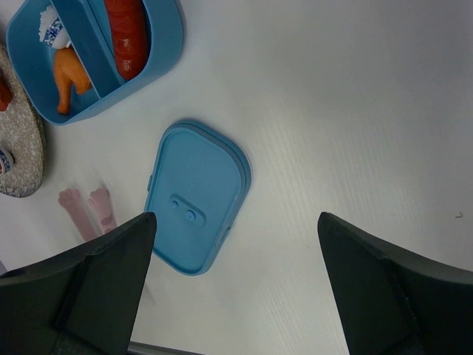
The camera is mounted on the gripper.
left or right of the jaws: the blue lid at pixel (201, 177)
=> Left
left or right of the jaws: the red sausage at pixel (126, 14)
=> Left
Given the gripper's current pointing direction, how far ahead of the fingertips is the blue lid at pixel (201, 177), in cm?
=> About 10.2 centimeters
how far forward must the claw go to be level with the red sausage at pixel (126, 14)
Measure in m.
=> About 0.163 meters
